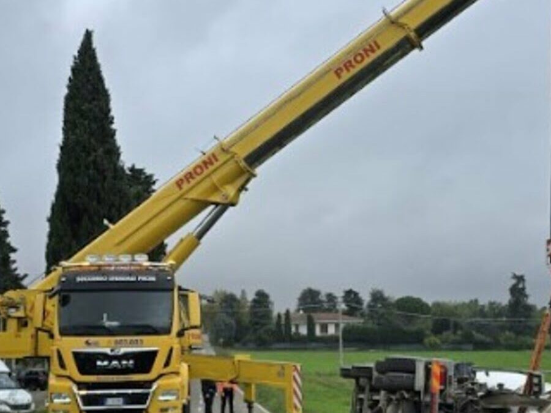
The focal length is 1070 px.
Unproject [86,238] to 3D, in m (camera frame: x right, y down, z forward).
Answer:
(-7.36, 1.24, 41.71)

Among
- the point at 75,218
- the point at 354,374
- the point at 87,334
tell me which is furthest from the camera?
the point at 75,218

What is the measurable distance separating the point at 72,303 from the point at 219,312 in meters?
49.0

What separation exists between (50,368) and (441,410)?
7929mm

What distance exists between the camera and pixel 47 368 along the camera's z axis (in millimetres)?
20698

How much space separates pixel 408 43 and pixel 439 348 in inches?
1951

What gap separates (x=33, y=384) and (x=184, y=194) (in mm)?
27267

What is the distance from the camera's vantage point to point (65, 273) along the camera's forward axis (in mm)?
18855

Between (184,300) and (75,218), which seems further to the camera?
(75,218)

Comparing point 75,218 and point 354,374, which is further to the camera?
point 75,218

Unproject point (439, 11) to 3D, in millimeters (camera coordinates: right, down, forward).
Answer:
(3091, -3675, 20207)

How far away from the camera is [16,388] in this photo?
34.3 metres

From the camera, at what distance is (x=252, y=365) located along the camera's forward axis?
19.3 m

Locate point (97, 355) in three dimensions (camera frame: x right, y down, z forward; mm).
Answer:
(-3038, 2541, 18278)

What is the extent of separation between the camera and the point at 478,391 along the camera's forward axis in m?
13.9

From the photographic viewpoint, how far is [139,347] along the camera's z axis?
1829cm

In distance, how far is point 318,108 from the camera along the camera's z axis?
20.5 m

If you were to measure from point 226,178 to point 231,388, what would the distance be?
245 inches

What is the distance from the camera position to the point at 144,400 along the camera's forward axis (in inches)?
718

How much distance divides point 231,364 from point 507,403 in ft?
23.6

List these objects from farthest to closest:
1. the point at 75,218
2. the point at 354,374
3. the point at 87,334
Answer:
1. the point at 75,218
2. the point at 87,334
3. the point at 354,374

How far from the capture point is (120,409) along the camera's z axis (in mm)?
18200
